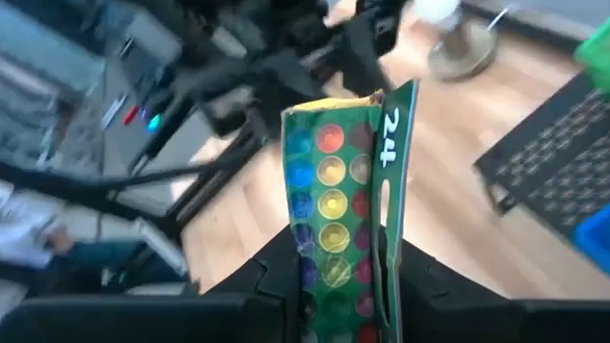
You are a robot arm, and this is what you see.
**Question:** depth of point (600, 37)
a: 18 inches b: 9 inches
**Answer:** b

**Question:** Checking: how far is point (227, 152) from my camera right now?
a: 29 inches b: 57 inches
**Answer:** a

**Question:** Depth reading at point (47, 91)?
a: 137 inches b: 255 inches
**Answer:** a

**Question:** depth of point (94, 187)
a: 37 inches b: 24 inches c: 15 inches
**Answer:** b

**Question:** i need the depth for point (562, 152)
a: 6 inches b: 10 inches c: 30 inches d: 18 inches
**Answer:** b

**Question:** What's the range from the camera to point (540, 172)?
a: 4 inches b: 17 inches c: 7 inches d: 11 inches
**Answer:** d

